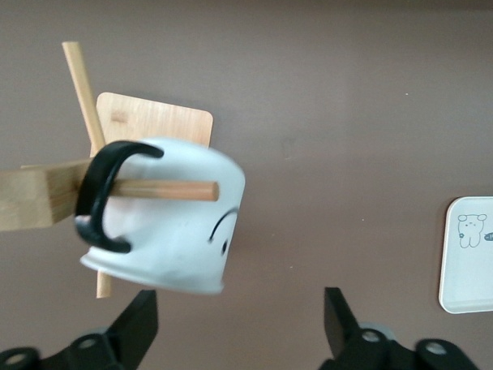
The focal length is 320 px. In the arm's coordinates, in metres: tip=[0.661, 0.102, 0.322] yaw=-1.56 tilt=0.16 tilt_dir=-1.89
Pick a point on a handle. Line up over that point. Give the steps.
Handle: at (105, 165)
Going straight down, the gripper lands at: (223, 191)
Offset right in the image ≈ -0.062 m
Offset up in the image ≈ 0.072 m
Image right, in the arm's axes = (cos(yaw), sin(yaw)) = (cos(-1.56), sin(-1.56)) = (0.011, -1.000)
Image up, in the arm's axes = (-sin(yaw), cos(yaw)) = (1.000, 0.011)
Move = offset right * image right + offset up * image up = -0.062 * (0.011, -1.000) + 0.072 * (1.000, 0.011) = (0.071, 0.063) m
Goal = tip + move = (0.661, 0.102) + (0.071, 0.063) = (0.732, 0.165) m
Distance to move = sqrt(0.071^2 + 0.063^2) = 0.095 m
Already lined up (within 0.02 m)? 0.095 >= 0.02, so no
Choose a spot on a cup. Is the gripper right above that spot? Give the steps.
Cup: at (168, 244)
Going straight down, the gripper lands at: (223, 191)
Offset right in the image ≈ -0.040 m
Offset up in the image ≈ 0.023 m (measured in the arm's xy plane; from this camera angle, the point appears below the landing spot)
Image right, in the arm's axes = (cos(yaw), sin(yaw)) = (cos(-1.56), sin(-1.56)) = (0.011, -1.000)
Image up, in the arm's axes = (-sin(yaw), cos(yaw)) = (1.000, 0.011)
Move = offset right * image right + offset up * image up = -0.040 * (0.011, -1.000) + 0.023 * (1.000, 0.011) = (0.023, 0.040) m
Goal = tip + move = (0.661, 0.102) + (0.023, 0.040) = (0.684, 0.142) m
Distance to move = sqrt(0.023^2 + 0.040^2) = 0.046 m
Lined up (within 0.02 m)? 0.046 >= 0.02, so no
